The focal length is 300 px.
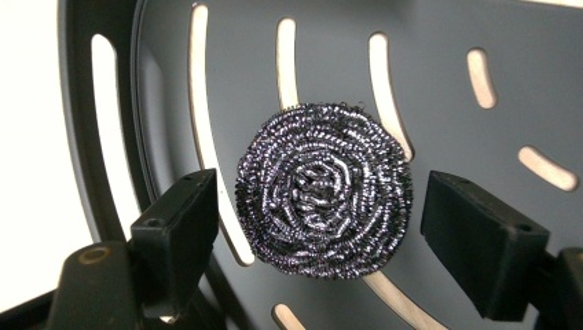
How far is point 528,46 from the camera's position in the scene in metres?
0.12

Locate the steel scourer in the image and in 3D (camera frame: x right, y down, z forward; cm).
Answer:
[325, 189], at (1.1, 0.8, 9.3)

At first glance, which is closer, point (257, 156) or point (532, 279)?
point (532, 279)

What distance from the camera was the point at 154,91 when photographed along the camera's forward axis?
13.7 centimetres

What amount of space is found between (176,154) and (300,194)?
70mm

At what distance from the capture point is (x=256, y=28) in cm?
13.5

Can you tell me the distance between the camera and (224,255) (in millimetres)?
133

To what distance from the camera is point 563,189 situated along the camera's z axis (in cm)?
12.3

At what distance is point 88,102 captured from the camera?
0.10 m

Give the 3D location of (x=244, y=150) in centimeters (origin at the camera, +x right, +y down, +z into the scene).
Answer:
(-2.1, -0.6, 13.3)

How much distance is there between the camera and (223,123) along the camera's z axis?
0.442ft

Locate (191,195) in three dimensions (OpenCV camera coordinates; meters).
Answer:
(-0.026, 0.008, 0.078)

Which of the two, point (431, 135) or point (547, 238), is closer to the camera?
point (547, 238)

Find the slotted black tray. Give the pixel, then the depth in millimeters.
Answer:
(481, 41), 127 millimeters

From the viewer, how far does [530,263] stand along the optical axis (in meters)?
0.06

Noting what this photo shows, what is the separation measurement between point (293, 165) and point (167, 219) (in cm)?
4.3

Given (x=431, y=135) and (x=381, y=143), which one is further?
(x=431, y=135)

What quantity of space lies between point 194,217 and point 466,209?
2.77 inches
